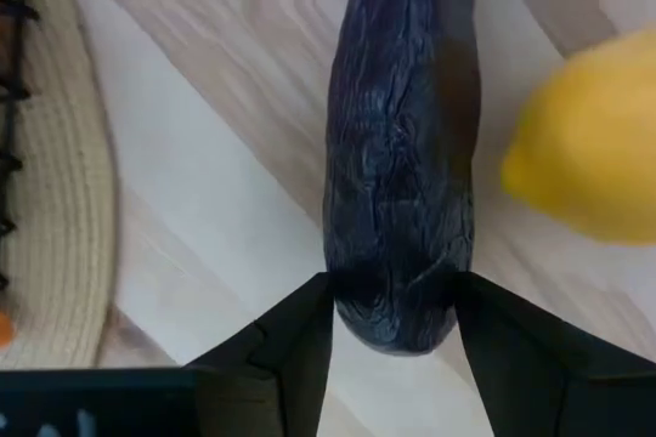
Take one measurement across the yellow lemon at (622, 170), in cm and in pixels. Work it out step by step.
True span ≈ 4.5 cm
Edges: (622, 39), (622, 242)
Apparent span = 242 − 39 = 203 px
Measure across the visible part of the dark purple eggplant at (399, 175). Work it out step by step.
True span ≈ 3.5 cm
Edges: (327, 172), (470, 178)
Apparent span = √((470 − 327)² + (178 − 172)²) = 143 px
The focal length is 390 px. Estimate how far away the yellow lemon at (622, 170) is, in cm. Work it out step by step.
Depth = focal length × true span / apparent span = 390 × 4.5 / 203 = 8.6 cm
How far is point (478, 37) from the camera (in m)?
0.111
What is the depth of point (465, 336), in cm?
9.7
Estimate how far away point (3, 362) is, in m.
0.171
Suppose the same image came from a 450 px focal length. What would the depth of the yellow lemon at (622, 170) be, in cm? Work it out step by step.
Depth = focal length × true span / apparent span = 450 × 4.5 / 203 = 10.0 cm
